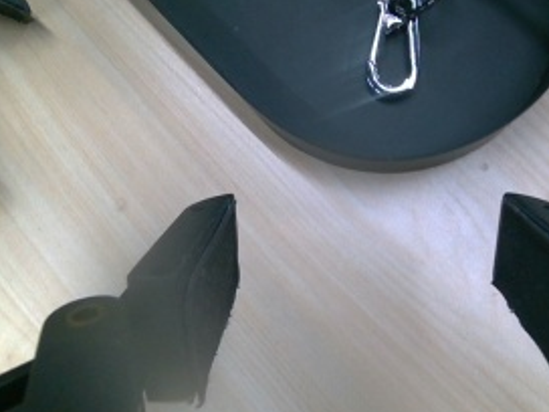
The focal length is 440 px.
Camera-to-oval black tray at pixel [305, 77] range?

It's roughly 19.8 cm from the lens.

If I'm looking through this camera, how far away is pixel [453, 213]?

Around 17.9 cm.

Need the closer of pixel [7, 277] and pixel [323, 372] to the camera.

Pixel [323, 372].

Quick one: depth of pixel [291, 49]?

The camera is 20.1 cm from pixel [291, 49].

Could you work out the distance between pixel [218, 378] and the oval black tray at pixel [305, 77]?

Somewhere around 13.7 cm.

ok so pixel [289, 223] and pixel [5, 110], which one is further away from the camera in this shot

Pixel [5, 110] is further.

